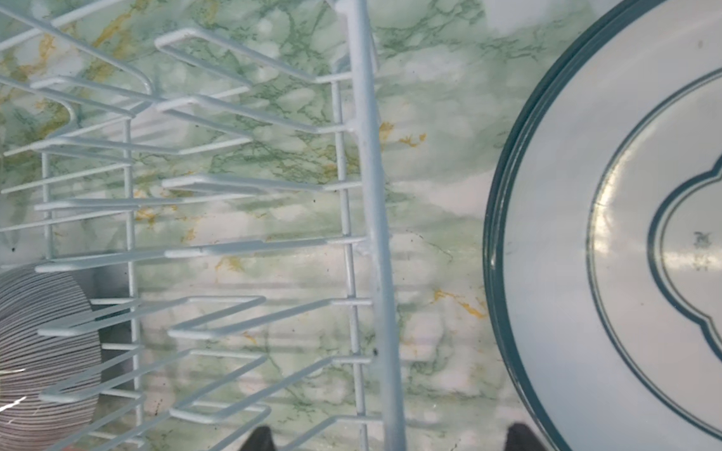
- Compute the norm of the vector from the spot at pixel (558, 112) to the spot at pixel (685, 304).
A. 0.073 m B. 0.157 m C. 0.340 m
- A. 0.073 m
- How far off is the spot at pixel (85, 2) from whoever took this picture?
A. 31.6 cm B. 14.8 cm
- A. 31.6 cm
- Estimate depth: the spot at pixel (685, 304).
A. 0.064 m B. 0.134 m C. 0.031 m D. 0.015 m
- B. 0.134 m
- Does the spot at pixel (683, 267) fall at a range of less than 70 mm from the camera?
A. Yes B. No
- B. No
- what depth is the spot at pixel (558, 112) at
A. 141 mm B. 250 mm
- A. 141 mm
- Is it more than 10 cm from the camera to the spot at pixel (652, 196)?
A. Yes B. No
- A. Yes
